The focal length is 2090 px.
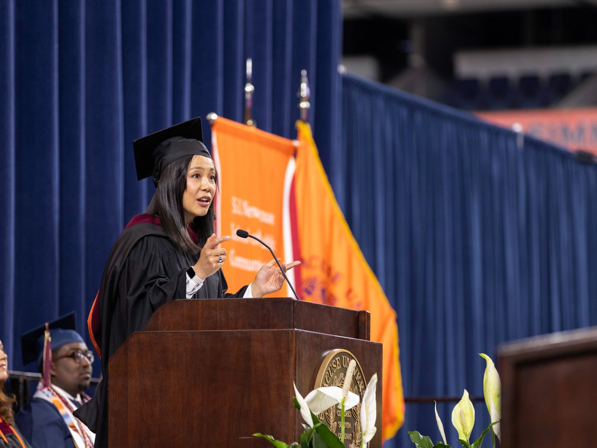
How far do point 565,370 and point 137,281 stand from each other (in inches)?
143

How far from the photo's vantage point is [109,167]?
960 cm

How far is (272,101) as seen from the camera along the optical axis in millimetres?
12477

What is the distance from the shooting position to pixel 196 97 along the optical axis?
11307mm

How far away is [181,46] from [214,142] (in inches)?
40.6

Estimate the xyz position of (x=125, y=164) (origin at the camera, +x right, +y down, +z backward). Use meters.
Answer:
(-0.84, -0.29, -10.14)

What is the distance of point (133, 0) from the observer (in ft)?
33.8

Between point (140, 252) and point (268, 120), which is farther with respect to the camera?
point (268, 120)

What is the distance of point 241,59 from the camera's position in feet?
39.1

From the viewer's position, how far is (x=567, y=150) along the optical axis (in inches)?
820

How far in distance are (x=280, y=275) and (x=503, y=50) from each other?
96.6ft

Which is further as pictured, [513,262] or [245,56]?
[513,262]

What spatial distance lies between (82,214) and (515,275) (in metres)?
9.97

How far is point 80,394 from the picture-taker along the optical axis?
29.5ft

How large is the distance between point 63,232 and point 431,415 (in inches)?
284

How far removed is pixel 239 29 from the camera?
38.9 feet

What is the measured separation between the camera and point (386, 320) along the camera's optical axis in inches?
504

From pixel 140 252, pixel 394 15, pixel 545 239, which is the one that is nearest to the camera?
pixel 140 252

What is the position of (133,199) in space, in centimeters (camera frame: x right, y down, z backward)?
(-80, -12, -1012)

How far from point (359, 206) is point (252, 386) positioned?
10909mm

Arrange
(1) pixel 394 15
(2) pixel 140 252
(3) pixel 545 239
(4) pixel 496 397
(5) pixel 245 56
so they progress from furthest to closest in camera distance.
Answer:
1. (1) pixel 394 15
2. (3) pixel 545 239
3. (5) pixel 245 56
4. (2) pixel 140 252
5. (4) pixel 496 397

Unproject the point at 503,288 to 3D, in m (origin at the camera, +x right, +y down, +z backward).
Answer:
(1.81, 0.57, -18.49)

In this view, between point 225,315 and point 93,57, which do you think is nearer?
point 225,315
